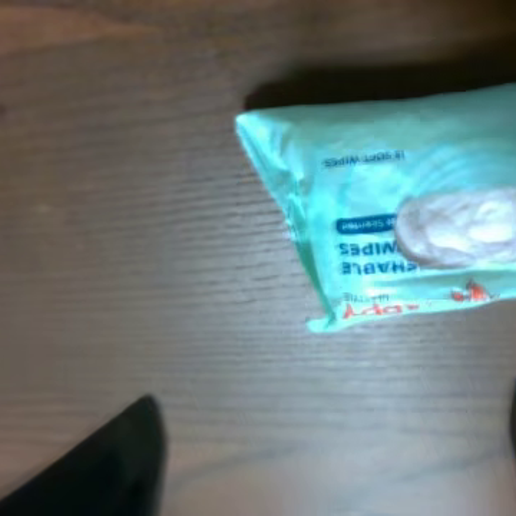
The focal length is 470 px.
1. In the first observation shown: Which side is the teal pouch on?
right
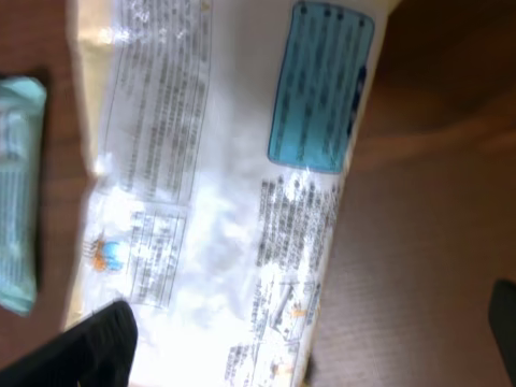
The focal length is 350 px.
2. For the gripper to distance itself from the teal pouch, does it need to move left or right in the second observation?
right
